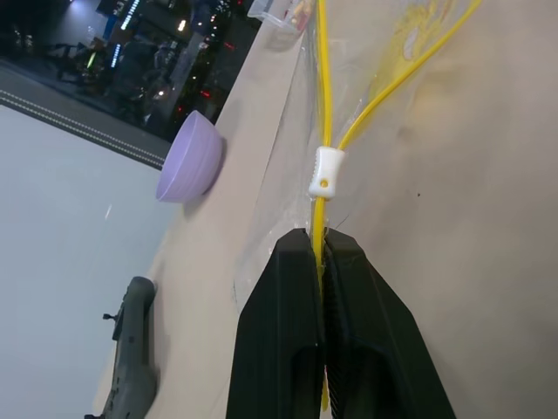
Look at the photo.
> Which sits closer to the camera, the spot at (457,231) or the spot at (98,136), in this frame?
The spot at (457,231).
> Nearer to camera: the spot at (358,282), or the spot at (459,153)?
The spot at (358,282).
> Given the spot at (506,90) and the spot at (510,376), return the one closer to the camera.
The spot at (510,376).
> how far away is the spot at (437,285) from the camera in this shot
0.131 meters.
